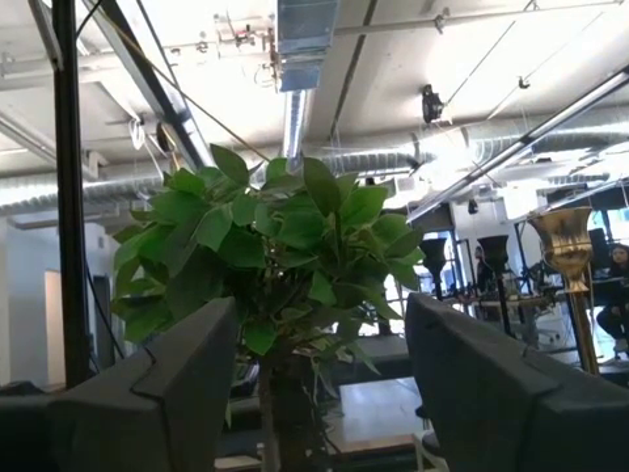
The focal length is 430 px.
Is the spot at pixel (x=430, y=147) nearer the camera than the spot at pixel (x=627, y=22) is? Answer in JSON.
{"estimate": false}
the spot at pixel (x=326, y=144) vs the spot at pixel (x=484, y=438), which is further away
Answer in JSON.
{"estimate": "spot at pixel (x=326, y=144)"}
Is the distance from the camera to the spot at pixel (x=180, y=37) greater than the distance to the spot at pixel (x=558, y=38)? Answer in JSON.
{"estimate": false}
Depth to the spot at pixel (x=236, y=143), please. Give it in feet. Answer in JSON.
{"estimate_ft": 15.5}
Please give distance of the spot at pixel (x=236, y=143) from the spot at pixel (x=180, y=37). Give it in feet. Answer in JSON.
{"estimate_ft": 6.0}
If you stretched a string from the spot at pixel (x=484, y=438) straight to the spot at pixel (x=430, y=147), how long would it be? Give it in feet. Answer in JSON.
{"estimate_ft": 16.9}
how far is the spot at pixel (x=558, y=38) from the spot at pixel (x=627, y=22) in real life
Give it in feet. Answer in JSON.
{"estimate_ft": 1.5}
